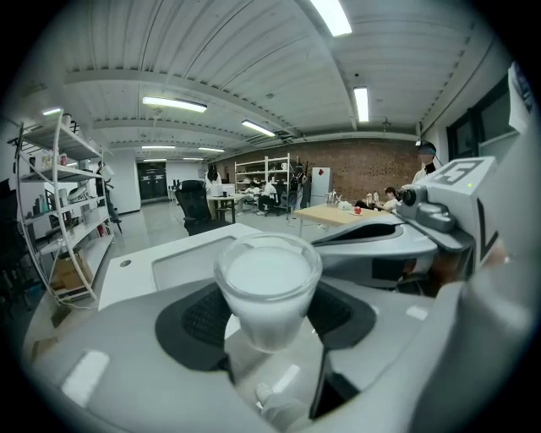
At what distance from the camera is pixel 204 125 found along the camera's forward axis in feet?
9.41

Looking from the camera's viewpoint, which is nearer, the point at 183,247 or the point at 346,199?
the point at 183,247

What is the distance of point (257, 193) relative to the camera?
353.2 centimetres

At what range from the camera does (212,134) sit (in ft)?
10.49

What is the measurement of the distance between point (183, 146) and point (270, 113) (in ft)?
12.09

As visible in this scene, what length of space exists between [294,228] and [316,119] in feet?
8.85

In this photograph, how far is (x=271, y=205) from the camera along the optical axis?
3468 millimetres

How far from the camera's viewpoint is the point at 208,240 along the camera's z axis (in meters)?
0.55

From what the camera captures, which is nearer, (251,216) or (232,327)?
(232,327)

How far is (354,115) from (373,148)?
1.15m

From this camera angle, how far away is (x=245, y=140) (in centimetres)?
400.9

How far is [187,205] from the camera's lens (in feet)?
4.74

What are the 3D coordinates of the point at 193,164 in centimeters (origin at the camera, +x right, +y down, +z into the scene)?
(-338.2, -230.0, 494.4)

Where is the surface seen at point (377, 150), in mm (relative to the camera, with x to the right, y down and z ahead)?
(2681, -1637, 2429)

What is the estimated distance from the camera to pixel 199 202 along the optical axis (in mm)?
1599

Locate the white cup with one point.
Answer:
(268, 283)

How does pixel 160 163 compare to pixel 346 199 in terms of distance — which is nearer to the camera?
pixel 346 199

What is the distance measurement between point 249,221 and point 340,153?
3.02 m
